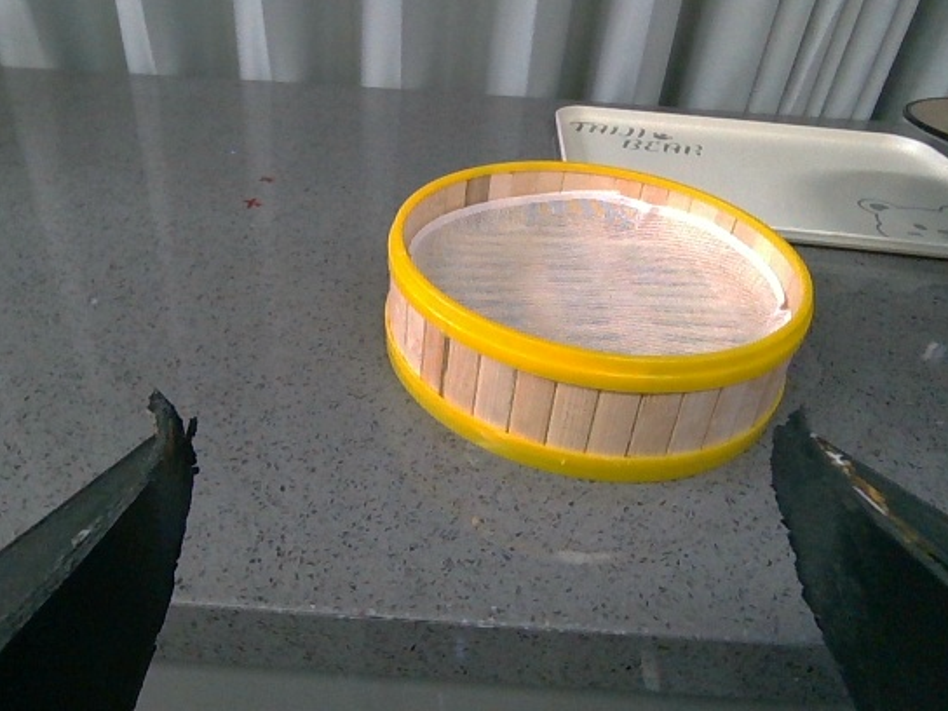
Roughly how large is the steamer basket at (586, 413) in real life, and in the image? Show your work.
Actual span ≈ 18.4 cm
Edges: (390, 274), (786, 366)
Span in pixels = √((786 - 390)² + (366 - 274)²) = 407 px
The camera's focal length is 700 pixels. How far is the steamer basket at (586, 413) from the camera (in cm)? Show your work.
Distance = focal length · actual span / span in pixels = 700 · 18.4 / 407 = 31.6 cm
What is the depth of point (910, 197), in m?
0.617
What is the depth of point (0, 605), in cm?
6.4
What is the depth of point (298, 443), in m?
0.321
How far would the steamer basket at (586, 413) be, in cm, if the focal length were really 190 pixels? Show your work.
Distance = focal length · actual span / span in pixels = 190 · 18.4 / 407 = 8.6 cm
